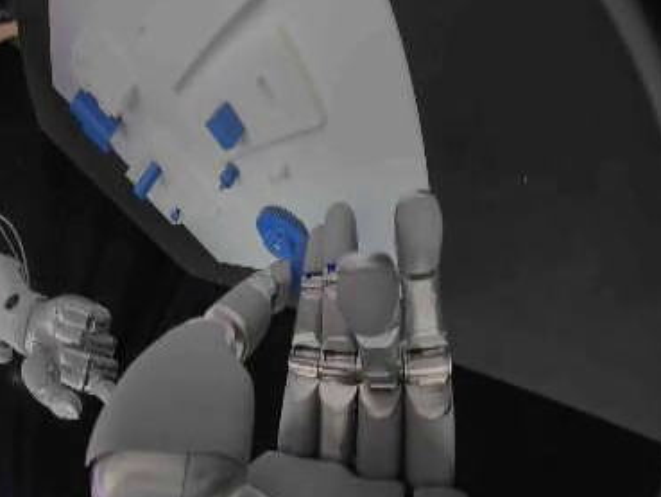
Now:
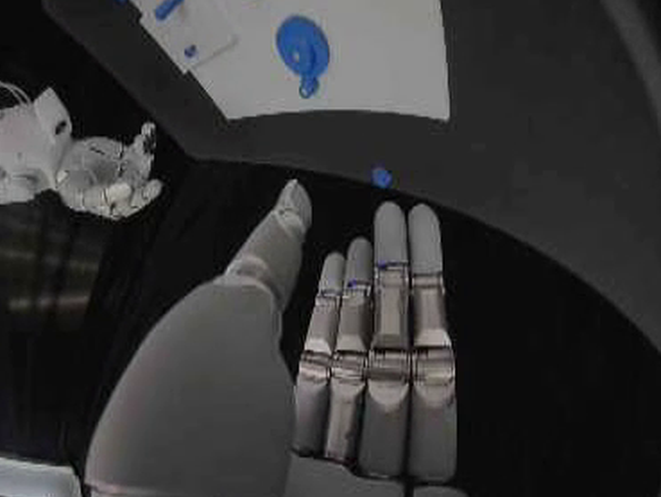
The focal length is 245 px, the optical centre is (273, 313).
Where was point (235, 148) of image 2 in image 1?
[228, 280]
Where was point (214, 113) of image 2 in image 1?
[204, 254]
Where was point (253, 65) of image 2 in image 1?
[237, 234]
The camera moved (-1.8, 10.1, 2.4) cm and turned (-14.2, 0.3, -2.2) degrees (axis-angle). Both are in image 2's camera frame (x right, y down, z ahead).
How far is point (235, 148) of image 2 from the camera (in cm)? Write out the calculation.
Match in image 1: (228, 280)
Lens distortion: too large to triangulate
Estimated depth ≈ 51.8 cm
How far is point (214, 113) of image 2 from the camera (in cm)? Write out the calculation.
Match in image 1: (204, 254)
Lens distortion: too large to triangulate
Estimated depth ≈ 42.9 cm
